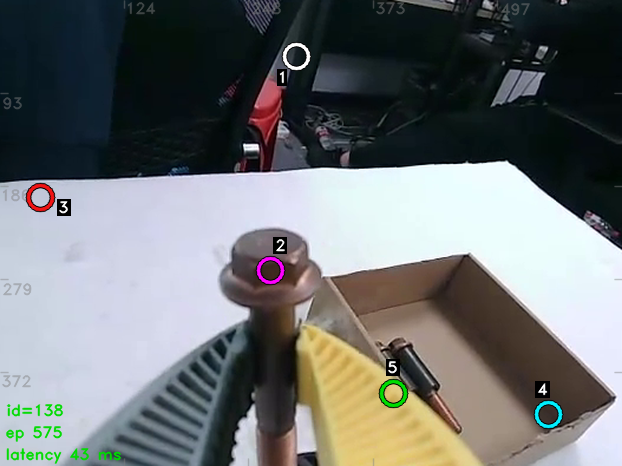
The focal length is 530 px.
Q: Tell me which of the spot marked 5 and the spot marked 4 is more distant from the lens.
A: the spot marked 4
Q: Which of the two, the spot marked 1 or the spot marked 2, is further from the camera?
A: the spot marked 1
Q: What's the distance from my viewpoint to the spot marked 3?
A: about 522 millimeters
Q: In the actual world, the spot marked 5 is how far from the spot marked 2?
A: about 33 millimeters
